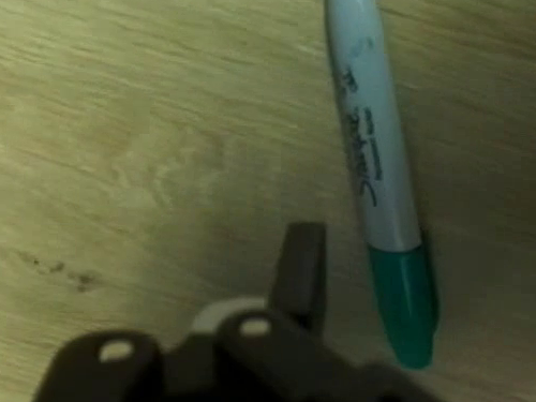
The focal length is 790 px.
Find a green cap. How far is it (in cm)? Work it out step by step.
Pixel: (404, 306)
Endpoints: (379, 310), (435, 302)
Apparent size = sqrt((435 - 379)**2 + (310 - 302)**2) = 57 px
Real size ~ 2.0 cm
Distance = focal length * real size / apparent size = 790 * 2.0 / 57 = 27.7 cm
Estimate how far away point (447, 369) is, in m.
0.302
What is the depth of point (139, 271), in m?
0.283
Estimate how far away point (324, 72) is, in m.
0.251
